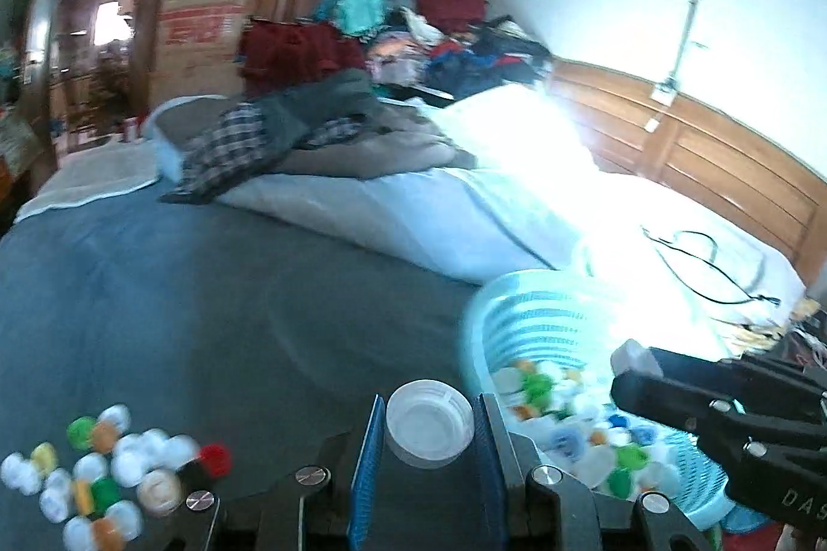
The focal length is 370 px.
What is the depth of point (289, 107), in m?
0.732
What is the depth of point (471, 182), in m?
0.717
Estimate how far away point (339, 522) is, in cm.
6.6
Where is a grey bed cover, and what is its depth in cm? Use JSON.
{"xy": [243, 330], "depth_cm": 39.1}
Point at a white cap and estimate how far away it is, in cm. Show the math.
Location: (428, 417)
Edge pixels: (430, 380), (430, 468)
Apparent size = 468 - 380 = 88 px
Actual size ≈ 2.9 cm
Depth = focal length · actual size / apparent size = 370 · 2.9 / 88 = 12.2 cm
